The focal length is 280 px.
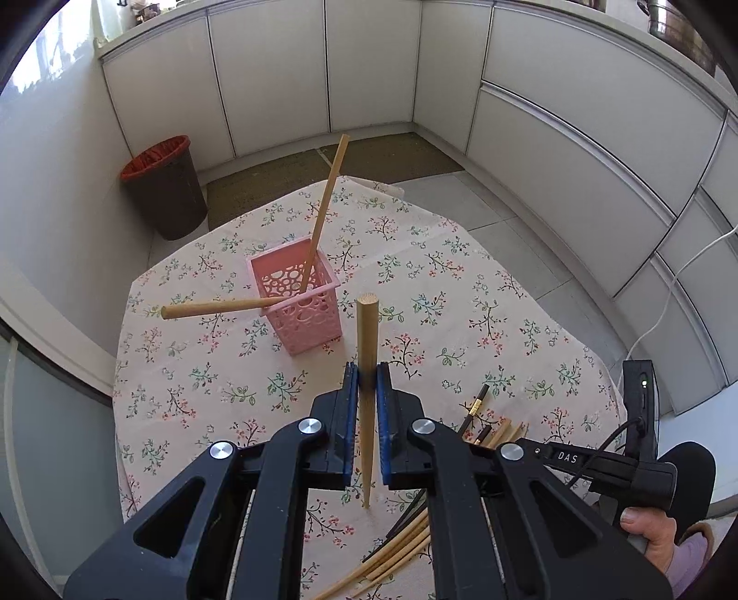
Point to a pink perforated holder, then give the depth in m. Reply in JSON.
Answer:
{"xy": [300, 300], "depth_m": 0.244}

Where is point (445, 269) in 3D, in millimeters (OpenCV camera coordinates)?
(108, -47, 396)

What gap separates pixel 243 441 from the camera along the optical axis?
0.858 feet

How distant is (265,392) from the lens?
294mm

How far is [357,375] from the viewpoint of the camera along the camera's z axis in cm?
11.5

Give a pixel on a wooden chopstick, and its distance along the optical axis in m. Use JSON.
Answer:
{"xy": [368, 333], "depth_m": 0.109}

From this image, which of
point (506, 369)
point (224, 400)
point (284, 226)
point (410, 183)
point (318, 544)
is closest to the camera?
point (318, 544)

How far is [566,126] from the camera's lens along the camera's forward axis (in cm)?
51.1

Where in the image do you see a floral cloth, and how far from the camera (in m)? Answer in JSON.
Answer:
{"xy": [461, 286], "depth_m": 0.380}

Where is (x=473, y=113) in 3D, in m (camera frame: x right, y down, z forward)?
(0.368, -0.670, 0.803)

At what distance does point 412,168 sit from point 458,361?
0.918 meters

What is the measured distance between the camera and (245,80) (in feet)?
2.296

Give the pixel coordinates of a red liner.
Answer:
[156,158]

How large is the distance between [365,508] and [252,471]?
0.233m

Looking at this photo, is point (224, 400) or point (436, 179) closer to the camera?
point (224, 400)

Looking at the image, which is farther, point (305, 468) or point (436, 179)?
point (436, 179)

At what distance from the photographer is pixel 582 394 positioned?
11.23 inches

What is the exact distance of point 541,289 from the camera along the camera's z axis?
71.2 centimetres

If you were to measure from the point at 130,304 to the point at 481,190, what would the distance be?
3.634 feet

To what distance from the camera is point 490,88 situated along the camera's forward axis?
2.191ft

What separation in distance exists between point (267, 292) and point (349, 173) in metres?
0.851
